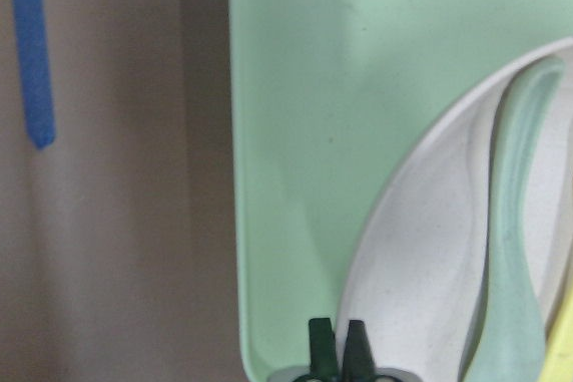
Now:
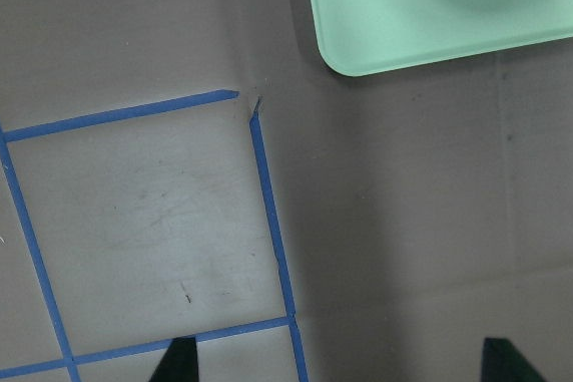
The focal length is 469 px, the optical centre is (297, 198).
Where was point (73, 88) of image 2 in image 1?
out of view
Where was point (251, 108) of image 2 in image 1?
out of view
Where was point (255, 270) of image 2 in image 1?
out of view
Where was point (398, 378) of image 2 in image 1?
out of view
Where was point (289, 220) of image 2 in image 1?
out of view
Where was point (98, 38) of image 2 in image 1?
out of view
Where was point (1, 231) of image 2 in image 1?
out of view
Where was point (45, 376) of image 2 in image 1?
out of view
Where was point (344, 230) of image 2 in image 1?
out of view
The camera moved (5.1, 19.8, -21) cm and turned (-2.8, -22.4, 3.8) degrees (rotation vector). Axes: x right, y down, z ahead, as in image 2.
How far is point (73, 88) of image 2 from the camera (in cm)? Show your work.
In image 1: out of view, so can't triangulate
Depth by eye ≈ 43.8 cm
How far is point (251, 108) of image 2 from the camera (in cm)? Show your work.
In image 1: out of view, so can't triangulate
Depth by eye ≈ 44.9 cm
